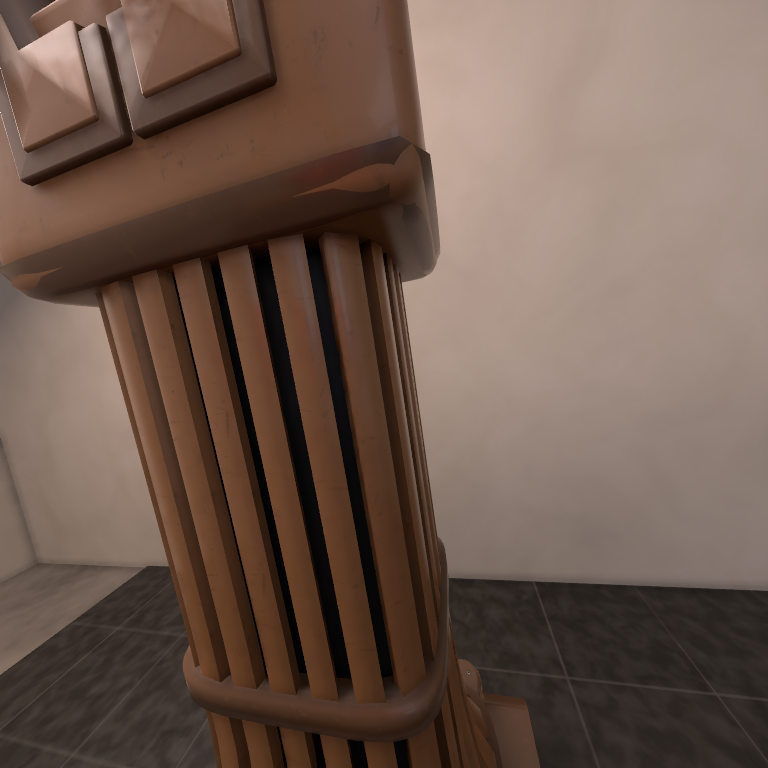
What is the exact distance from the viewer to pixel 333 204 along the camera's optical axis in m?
0.16

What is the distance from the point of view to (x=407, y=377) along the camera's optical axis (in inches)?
10.53

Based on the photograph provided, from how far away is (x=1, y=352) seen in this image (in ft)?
4.73

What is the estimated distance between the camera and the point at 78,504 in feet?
4.83

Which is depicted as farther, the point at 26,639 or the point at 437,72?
the point at 26,639

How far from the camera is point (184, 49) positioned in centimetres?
15.1

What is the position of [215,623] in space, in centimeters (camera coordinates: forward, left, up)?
(25.2, 14.7, -20.9)

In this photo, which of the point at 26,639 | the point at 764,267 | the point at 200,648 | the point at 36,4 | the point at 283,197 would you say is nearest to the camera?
the point at 283,197

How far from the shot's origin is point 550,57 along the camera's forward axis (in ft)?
2.60

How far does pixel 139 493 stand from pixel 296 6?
1.80 metres

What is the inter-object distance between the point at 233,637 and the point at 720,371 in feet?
4.05

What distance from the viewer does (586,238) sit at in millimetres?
833

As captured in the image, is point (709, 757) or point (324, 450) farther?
point (709, 757)

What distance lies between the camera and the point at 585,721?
2.079ft

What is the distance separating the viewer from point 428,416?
100.8 centimetres

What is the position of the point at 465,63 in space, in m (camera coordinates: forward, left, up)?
(0.838, -0.237, 0.933)

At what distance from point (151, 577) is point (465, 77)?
2271 millimetres

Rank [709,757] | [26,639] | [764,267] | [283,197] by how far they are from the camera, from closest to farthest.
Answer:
[283,197] → [709,757] → [764,267] → [26,639]

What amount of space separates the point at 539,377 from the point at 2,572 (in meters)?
2.72

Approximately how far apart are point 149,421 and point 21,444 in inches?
84.73

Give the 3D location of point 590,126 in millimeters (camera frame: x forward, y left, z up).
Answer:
(794, -569, 710)

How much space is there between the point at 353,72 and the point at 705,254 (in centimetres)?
110.6

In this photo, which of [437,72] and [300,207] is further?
[437,72]
